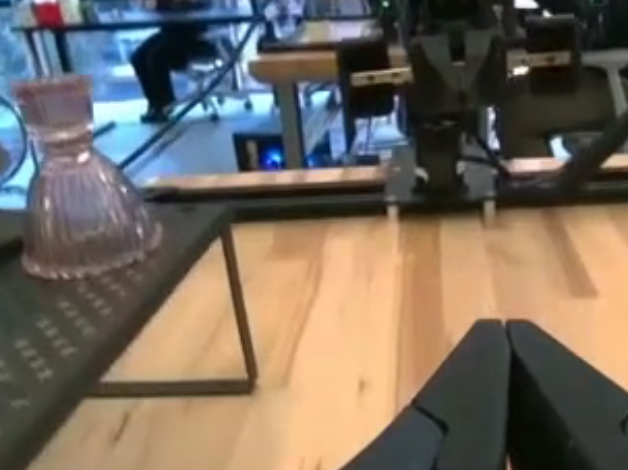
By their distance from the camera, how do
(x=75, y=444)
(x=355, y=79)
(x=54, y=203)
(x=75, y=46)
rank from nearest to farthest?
(x=54, y=203) → (x=75, y=444) → (x=355, y=79) → (x=75, y=46)

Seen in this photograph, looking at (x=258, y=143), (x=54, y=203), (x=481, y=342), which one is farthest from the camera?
(x=258, y=143)

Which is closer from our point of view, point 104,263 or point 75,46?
point 104,263

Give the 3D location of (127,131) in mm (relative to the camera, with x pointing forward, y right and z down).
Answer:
(5064, -1273, -728)

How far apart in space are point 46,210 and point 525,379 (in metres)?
0.328

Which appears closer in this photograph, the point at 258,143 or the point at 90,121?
the point at 90,121

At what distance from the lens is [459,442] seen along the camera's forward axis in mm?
65

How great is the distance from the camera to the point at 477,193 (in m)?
0.749

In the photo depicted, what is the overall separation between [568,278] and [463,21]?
0.818 feet

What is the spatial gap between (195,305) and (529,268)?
30.9 cm

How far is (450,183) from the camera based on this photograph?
760 millimetres

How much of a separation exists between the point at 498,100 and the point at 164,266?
28.9 cm

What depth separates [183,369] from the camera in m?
0.538

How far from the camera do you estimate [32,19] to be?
15.776 ft

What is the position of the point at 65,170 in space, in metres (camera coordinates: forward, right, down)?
(0.368, -0.122, -0.032)

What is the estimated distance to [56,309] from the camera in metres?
0.335

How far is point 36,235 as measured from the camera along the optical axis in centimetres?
37.2

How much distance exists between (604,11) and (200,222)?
2.107 meters

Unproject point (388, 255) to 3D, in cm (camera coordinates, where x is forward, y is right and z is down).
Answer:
(68.0, 7.7, 2.1)

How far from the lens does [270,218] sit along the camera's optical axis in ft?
2.655

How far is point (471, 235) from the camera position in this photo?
70.5 centimetres

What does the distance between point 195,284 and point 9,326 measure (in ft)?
1.141

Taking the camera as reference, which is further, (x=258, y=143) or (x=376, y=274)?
(x=258, y=143)
